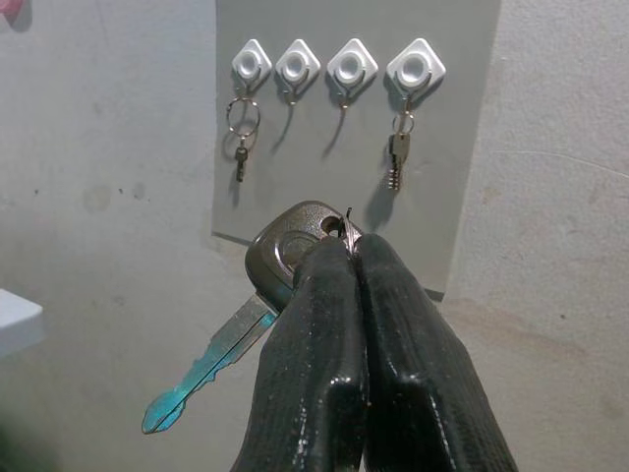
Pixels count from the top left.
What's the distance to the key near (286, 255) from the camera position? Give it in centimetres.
11.0 cm.
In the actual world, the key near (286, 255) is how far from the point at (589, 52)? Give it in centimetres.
30.7 cm.
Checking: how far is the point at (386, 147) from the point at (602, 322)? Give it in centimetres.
22.8 cm.
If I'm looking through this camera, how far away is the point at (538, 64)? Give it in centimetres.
30.5 cm.
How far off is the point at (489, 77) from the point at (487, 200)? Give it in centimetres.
10.0 cm.
